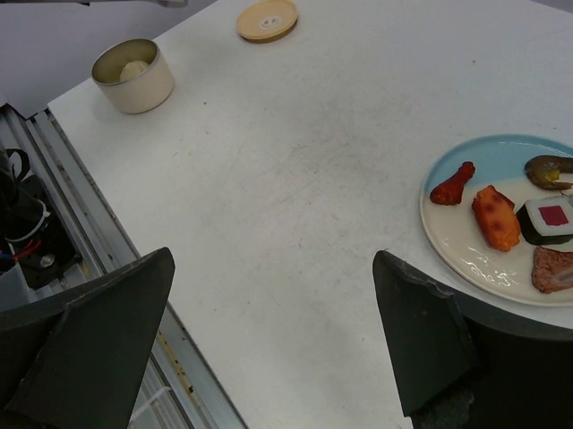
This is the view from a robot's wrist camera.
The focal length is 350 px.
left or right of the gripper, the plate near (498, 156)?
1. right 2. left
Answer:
1
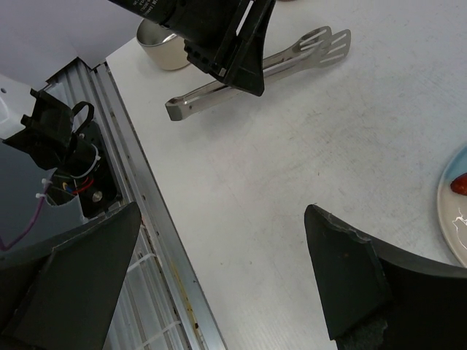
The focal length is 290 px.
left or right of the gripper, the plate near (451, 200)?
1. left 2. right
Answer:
2
